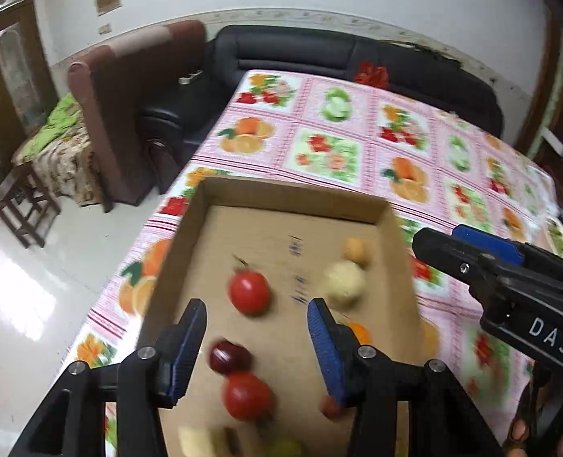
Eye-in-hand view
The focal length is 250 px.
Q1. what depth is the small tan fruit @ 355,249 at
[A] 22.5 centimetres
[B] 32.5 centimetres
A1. A

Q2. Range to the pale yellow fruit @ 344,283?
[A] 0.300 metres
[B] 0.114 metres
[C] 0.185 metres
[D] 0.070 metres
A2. C

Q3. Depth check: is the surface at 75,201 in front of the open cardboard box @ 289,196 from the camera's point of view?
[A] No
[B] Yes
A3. A

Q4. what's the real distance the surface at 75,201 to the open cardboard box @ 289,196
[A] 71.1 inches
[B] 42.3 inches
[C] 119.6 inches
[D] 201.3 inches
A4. A

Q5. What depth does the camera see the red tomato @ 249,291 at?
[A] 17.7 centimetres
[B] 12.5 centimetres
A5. A

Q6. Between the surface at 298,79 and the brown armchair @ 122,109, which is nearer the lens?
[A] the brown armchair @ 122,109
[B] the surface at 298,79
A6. B

